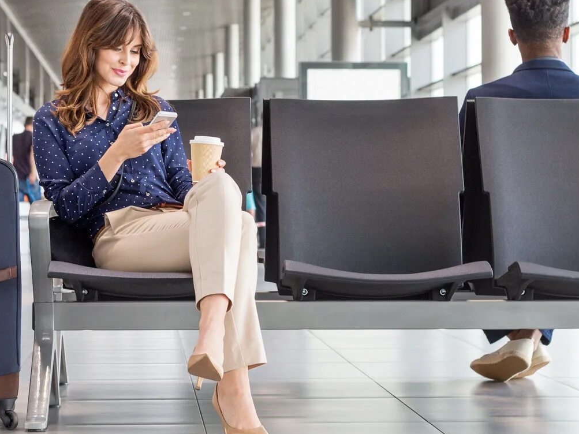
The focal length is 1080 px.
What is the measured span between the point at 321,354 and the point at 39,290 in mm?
1742

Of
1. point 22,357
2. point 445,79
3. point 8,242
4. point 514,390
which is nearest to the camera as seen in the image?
point 8,242

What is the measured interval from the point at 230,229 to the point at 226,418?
0.42m

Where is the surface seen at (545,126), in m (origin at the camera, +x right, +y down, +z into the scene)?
(0.70, -0.25, 2.98)

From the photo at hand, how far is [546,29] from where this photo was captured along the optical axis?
3.29m

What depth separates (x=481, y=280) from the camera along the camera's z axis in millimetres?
2822

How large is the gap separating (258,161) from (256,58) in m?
17.7

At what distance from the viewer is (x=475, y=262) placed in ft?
8.94

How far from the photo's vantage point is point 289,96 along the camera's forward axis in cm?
1382

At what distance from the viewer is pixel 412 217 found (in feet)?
9.73

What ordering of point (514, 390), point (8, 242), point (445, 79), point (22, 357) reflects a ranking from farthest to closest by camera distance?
point (445, 79) > point (22, 357) > point (514, 390) > point (8, 242)

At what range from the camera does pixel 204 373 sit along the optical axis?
2299 mm

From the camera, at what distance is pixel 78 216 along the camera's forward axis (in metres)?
2.70

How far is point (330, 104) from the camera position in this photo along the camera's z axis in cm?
302

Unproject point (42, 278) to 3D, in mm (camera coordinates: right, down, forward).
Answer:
(-576, 143, 2503)

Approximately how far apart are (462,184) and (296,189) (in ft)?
1.48

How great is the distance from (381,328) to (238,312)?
0.35 meters

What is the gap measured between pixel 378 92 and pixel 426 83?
3795 mm

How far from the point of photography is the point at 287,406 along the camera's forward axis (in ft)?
9.46

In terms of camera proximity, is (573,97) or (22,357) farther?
(22,357)

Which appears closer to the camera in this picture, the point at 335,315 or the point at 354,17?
the point at 335,315

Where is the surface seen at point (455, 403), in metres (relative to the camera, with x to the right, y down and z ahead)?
(0.45, 0.51, 2.94)

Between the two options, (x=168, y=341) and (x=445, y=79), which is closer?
(x=168, y=341)
